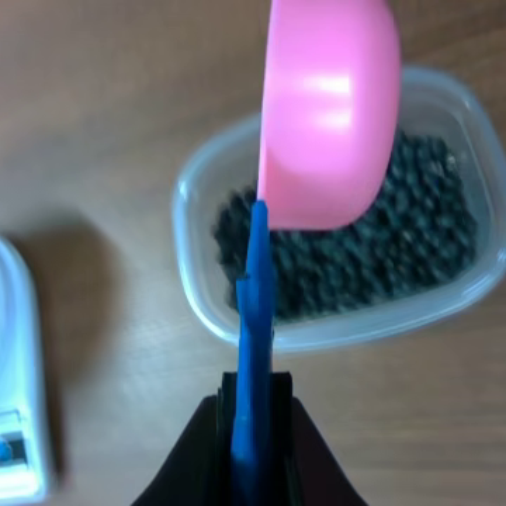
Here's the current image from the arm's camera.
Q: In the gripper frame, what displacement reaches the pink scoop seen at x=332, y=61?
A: right 2.0 centimetres, up 6.7 centimetres and forward 5.7 centimetres
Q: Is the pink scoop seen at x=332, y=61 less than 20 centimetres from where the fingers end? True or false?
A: true
